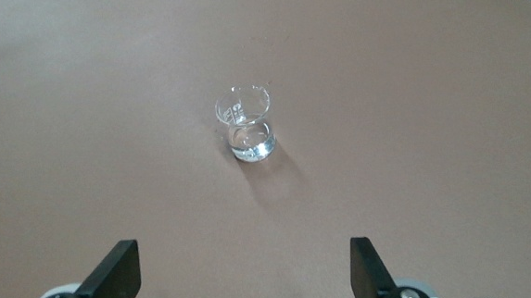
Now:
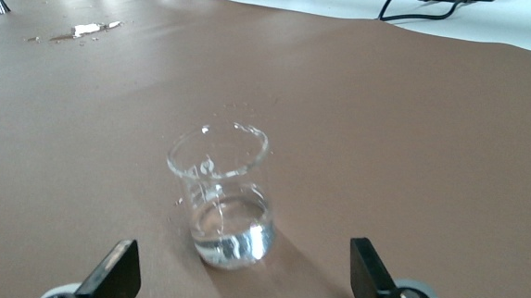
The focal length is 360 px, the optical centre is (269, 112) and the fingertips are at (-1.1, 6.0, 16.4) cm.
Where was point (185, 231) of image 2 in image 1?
[225, 140]
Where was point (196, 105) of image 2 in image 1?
[228, 37]
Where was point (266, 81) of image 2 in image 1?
[284, 13]
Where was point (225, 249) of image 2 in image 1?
[247, 153]
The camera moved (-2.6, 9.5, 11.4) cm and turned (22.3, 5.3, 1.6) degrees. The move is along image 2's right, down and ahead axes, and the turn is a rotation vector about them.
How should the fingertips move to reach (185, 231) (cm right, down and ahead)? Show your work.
Match in image 1: (225, 140)
Lens distortion: small
Without the rotation = (225, 140) rotated by (-22.3, -5.3, -1.6) degrees = (186, 297)
Parallax in y = 297 - 231 = 66 px
Pixels from centre = 297 - 112 = 185 px
Depth = (focal length * move down - pixels from centre * move ahead) / parallax = (360 * 9.5 - 185 * 11.4) / 66 = (3420 - 2109) / 66 = 1311 / 66 = 19.9 cm
Right of the camera = (x - centre x) * depth / focal length = (185 - 269) * 19.9 / 360 = -4.6 cm
Down from the camera = (y - centre y) * depth / focal length = (231 - 112) * 19.9 / 360 = 6.6 cm
From the fingertips = (right, down, depth) - fingertips = (-4.6, 6.6, 19.9) - (-1.1, 6.0, 16.4) = (-3.5, 0.6, 3.5) cm
Would closing now pinch that exact spot? no
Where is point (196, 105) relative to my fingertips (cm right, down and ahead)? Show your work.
Match in image 1: (228, 37)
Lens distortion: small
Without the rotation = (228, 37) rotated by (-22.3, -5.3, -1.6) degrees = (193, 181)
Parallax in y = 181 - 105 = 76 px
Pixels from centre = 181 - 112 = 69 px
Depth = (focal length * move down - pixels from centre * move ahead) / parallax = (360 * 9.5 - 69 * 11.4) / 76 = (3420 - 786.6) / 76 = 2633.4 / 76 = 34.6 cm
Right of the camera = (x - centre x) * depth / focal length = (196 - 269) * 34.6 / 360 = -7.0 cm
Down from the camera = (y - centre y) * depth / focal length = (105 - 112) * 34.6 / 360 = -0.7 cm
From the fingertips = (right, down, depth) - fingertips = (-7.0, -0.7, 34.6) - (-1.1, 6.0, 16.4) = (-5.9, -6.7, 18.2) cm
Would closing now pinch that exact spot? no
